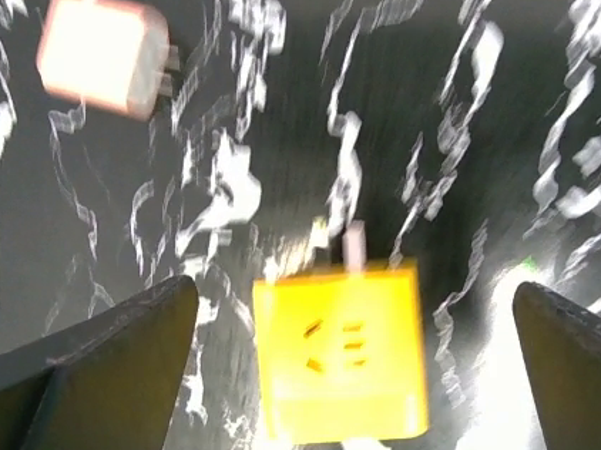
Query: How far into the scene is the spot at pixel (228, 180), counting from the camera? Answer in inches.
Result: 10.5in
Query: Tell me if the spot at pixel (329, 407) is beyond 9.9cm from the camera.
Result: yes
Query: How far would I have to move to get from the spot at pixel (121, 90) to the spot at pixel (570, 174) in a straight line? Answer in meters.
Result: 0.200m
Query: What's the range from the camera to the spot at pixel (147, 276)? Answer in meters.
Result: 0.276m
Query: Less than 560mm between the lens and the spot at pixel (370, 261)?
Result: yes
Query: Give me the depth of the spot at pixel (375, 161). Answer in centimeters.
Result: 25.3cm
